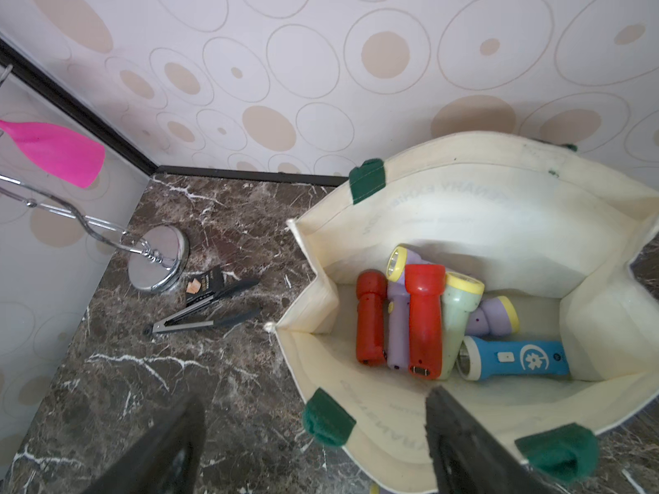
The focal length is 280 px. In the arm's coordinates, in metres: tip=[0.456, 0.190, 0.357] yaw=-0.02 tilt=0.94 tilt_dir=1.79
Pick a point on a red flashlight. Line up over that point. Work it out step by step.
Red flashlight: at (424, 281)
Where the gripper would land: (383, 393)
Gap right in the picture ~ 0.057 m
Gap up in the picture ~ 0.107 m
Picture right, in the arm's axes = (cos(yaw), sin(yaw)) = (cos(-0.02), sin(-0.02)) = (1.000, -0.020)
Picture up, in the arm's axes = (-sin(yaw), cos(yaw)) = (0.020, 1.000)
Move = gap right * picture right + gap up * picture up = 0.057 * (1.000, -0.020) + 0.107 * (0.020, 1.000) = (0.059, 0.106) m
Target = tip + move = (0.456, 0.190) + (0.059, 0.106) = (0.515, 0.296) m
Distance to move = sqrt(0.059**2 + 0.106**2) = 0.121 m
Already lined up (within 0.02 m)? 0.121 >= 0.02, so no
